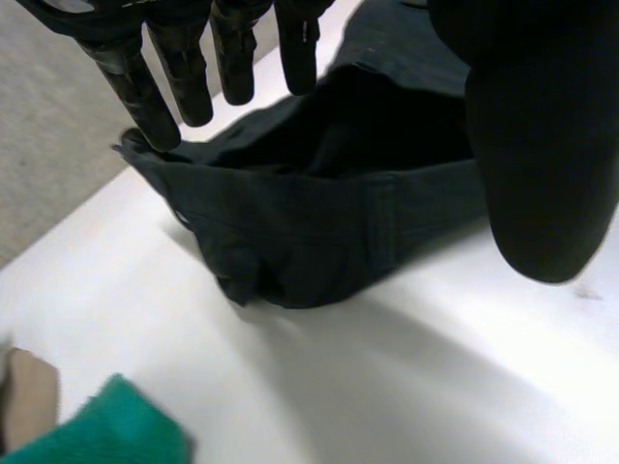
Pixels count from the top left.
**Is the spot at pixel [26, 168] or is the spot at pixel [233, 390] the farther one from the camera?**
the spot at pixel [26, 168]

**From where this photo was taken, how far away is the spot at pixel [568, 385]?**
16.4 centimetres

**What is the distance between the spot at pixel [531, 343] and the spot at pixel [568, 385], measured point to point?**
2.2 centimetres

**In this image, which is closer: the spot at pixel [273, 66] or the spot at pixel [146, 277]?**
the spot at pixel [146, 277]

